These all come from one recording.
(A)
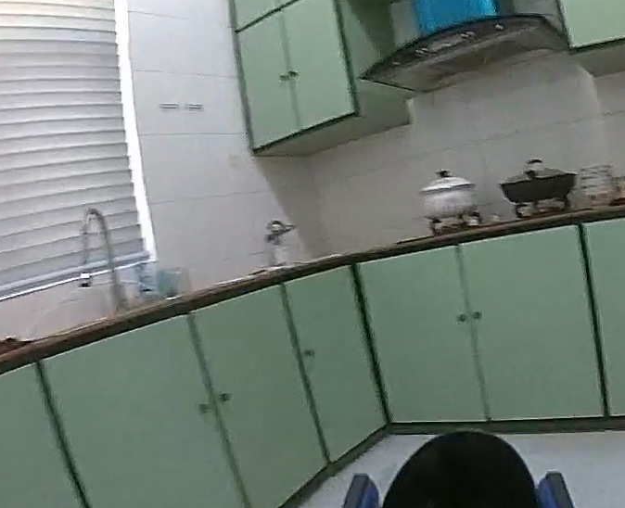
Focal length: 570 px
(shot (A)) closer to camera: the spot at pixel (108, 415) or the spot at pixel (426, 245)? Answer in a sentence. That's the spot at pixel (108, 415).
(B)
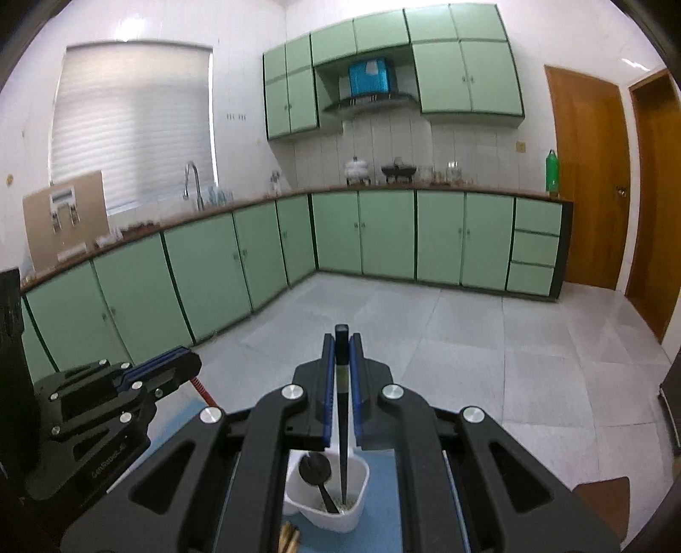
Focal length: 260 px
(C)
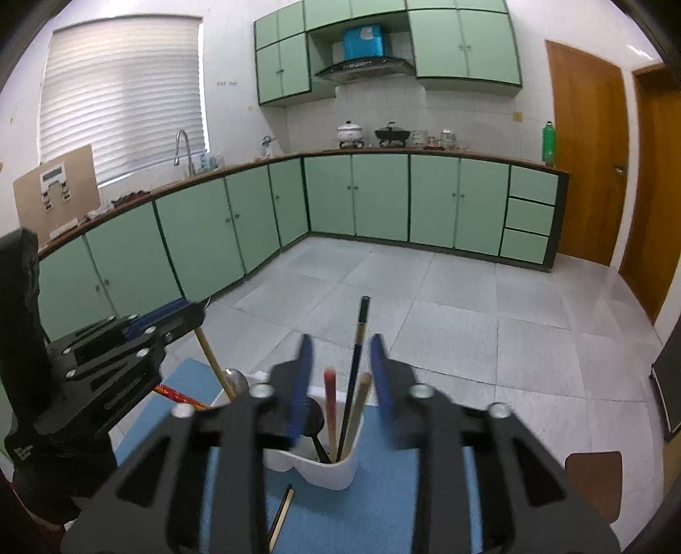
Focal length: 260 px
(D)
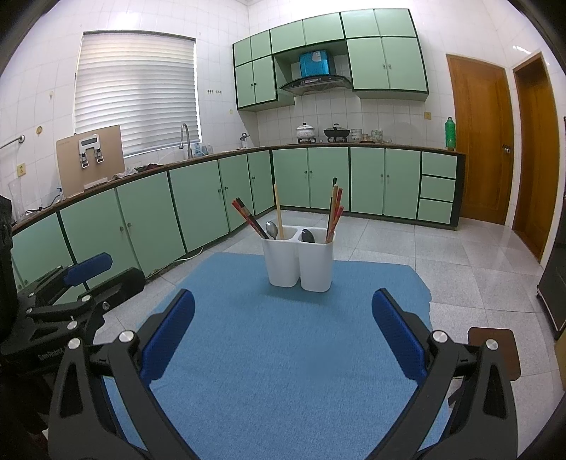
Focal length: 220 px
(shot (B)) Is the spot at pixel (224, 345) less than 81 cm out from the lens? no
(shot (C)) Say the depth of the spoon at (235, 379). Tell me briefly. Roughly 26 cm.
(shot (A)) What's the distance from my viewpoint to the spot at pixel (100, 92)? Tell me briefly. Looks like 214 cm.
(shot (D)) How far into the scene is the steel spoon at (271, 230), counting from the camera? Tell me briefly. 49 cm from the camera.
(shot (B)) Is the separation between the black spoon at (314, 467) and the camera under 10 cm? no
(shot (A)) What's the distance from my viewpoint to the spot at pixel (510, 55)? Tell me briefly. Close to 217 cm.
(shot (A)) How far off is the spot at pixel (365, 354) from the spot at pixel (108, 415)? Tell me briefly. Roughly 117 cm in a straight line.
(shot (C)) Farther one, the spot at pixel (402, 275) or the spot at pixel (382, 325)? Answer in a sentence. The spot at pixel (402, 275) sits farther back.
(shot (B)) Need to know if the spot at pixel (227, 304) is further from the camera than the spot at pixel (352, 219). no
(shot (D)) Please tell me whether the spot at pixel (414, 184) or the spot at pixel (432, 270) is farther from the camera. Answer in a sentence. The farther one is the spot at pixel (414, 184).
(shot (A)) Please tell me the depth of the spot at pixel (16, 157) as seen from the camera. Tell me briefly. Close to 184 cm.
